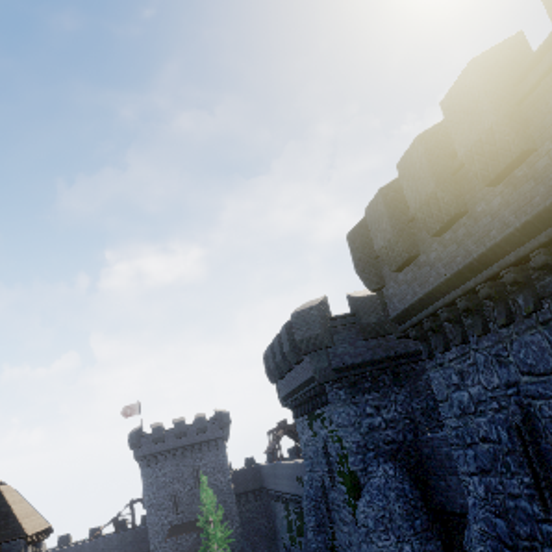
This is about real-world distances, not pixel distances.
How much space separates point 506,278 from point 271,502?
68.4m

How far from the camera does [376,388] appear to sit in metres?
26.0

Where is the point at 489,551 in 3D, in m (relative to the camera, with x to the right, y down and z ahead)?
(4.69, 5.86, 13.83)

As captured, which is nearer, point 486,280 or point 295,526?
point 486,280

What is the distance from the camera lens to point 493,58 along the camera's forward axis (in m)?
9.43

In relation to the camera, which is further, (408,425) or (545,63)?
(408,425)

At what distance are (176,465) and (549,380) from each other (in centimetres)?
6674

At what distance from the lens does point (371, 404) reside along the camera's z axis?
85.0 ft

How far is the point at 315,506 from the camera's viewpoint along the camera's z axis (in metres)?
32.4

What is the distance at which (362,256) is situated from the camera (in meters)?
16.8

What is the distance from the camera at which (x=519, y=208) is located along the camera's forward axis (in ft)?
32.2

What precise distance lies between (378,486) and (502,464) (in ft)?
40.1

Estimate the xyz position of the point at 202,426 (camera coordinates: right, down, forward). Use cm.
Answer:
(-853, 1714, 7322)

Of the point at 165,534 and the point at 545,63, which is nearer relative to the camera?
the point at 545,63

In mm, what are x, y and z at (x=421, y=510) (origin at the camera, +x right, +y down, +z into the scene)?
(5758, 8979, 24771)

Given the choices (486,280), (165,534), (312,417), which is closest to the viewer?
(486,280)

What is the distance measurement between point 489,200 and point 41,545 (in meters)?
43.1

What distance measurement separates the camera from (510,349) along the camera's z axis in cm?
1189

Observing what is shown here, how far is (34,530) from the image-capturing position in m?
41.2

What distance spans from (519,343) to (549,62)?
5.52m

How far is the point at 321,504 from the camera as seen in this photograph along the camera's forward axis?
31684 mm

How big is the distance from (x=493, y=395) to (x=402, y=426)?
13.5 m

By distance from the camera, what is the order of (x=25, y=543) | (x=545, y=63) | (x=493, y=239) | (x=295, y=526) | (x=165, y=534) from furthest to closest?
1. (x=165, y=534)
2. (x=295, y=526)
3. (x=25, y=543)
4. (x=493, y=239)
5. (x=545, y=63)
